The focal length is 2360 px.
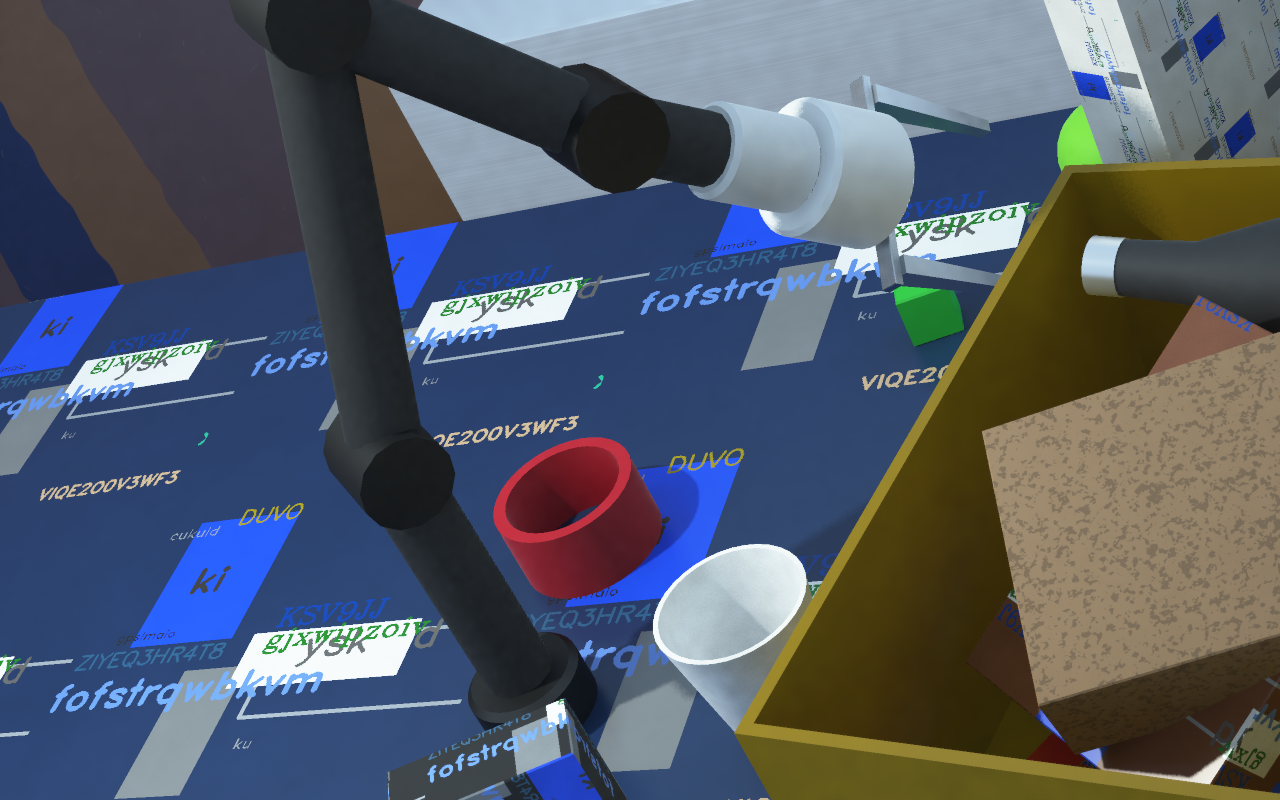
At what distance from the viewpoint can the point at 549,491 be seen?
1479 millimetres

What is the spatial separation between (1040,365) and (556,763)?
0.347m

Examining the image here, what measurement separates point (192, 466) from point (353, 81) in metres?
0.649

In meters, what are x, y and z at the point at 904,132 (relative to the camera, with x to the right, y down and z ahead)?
(0.144, -0.146, 1.288)

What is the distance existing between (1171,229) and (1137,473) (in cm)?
24.3

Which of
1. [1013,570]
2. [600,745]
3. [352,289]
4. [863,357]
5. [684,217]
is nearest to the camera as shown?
[1013,570]

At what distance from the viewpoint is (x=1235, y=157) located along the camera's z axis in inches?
50.34

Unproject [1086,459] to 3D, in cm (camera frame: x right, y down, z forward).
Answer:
(20.0, 2.7, 105.7)

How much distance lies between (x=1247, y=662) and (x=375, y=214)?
0.474 m

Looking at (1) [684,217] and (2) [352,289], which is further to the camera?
(1) [684,217]

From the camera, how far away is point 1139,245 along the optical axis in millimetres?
1172

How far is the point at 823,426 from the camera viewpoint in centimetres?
145.8

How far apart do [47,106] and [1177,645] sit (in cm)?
275.2

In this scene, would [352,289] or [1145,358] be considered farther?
[1145,358]

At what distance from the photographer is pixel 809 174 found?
1255mm

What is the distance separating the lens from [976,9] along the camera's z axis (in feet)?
7.894

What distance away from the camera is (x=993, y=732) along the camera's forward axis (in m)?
1.197

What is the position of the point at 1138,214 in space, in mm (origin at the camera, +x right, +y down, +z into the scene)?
(263, -98, 1247)

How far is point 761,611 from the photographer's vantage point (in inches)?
50.73

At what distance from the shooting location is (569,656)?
133.2cm

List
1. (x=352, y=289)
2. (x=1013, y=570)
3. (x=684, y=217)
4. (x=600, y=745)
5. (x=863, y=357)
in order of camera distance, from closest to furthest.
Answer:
(x=1013, y=570) → (x=352, y=289) → (x=600, y=745) → (x=863, y=357) → (x=684, y=217)

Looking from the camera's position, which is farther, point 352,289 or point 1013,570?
point 352,289

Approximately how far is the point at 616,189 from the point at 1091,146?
15.92 inches
